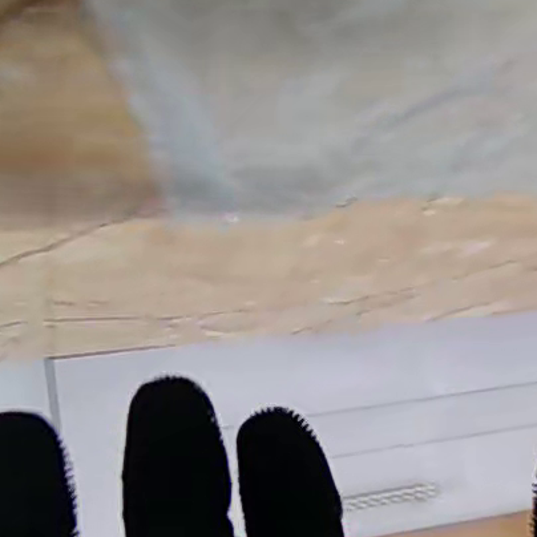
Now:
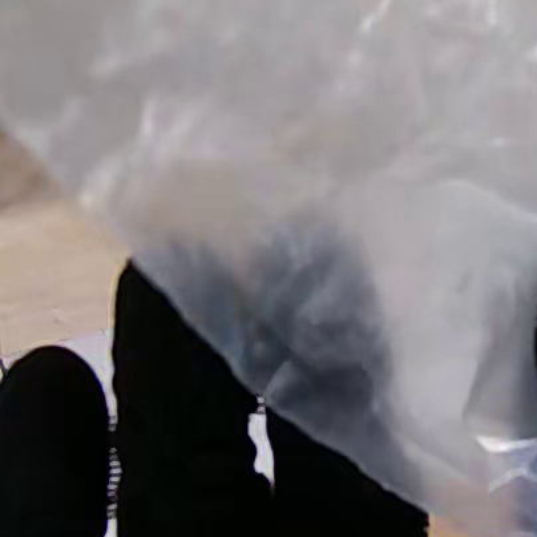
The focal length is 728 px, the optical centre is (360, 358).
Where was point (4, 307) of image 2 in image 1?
[69, 311]
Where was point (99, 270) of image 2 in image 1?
[157, 295]
